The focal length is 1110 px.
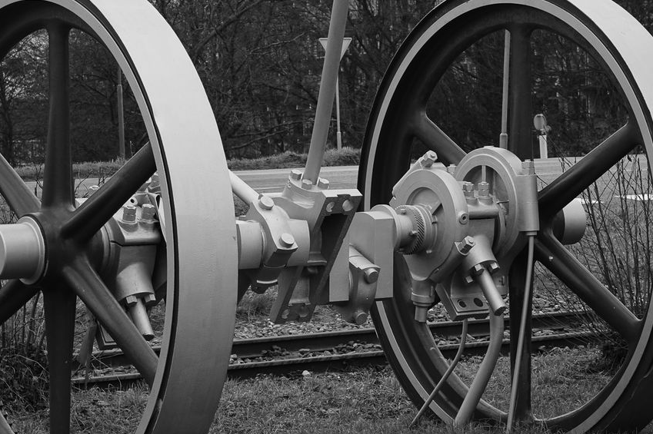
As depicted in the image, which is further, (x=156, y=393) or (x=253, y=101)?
(x=253, y=101)

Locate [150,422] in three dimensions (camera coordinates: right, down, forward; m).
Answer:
(-0.57, 0.67, 3.60)

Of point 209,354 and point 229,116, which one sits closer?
point 209,354

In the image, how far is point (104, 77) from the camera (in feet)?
105

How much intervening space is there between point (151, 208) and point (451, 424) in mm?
1981

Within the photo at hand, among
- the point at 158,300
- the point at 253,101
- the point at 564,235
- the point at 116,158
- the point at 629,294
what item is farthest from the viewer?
the point at 253,101

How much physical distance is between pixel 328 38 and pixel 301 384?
10.4ft

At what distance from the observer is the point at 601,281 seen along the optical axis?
7337mm

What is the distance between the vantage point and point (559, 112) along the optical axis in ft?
102

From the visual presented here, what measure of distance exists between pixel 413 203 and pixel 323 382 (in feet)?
7.30

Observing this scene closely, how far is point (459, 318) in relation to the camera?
5227 mm

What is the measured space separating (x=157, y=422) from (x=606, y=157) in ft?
7.42

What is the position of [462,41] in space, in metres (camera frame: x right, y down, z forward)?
(0.67, -0.87, 5.57)

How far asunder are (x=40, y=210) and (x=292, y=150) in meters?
33.6

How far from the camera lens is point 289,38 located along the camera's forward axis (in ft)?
113

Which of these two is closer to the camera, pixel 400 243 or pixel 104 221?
pixel 104 221

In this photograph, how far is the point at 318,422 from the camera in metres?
5.90

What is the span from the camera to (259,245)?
13.6 feet

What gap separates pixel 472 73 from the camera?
107 feet

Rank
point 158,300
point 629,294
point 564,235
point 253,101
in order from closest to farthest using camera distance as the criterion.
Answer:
point 158,300
point 564,235
point 629,294
point 253,101

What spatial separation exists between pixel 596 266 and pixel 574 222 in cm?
318

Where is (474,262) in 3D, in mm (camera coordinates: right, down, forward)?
(642, 198, 4897)

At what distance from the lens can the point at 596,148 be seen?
16.0 ft
